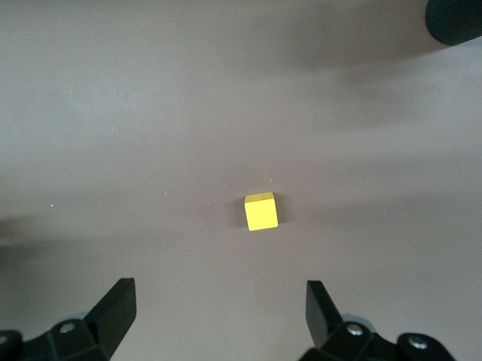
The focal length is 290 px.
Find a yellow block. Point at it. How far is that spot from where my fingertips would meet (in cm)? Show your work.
Where the fingertips would meet: at (223, 287), depth ≈ 16.4 cm
Yellow block: at (261, 211), depth ≈ 47.5 cm
Forward = object depth - fingertip depth = 47.5 - 16.4 = 31.1 cm
Right of the fingertips ≈ 4.1 cm
Down from the fingertips ≈ -1.1 cm
Total distance = sqrt(forward^2 + right^2 + down^2) = sqrt(31.1^2 + 4.1^2 + (-1.1)^2) = 31.4 cm
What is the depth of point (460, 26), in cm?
38.8
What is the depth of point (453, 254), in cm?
52.7
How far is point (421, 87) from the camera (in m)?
0.470
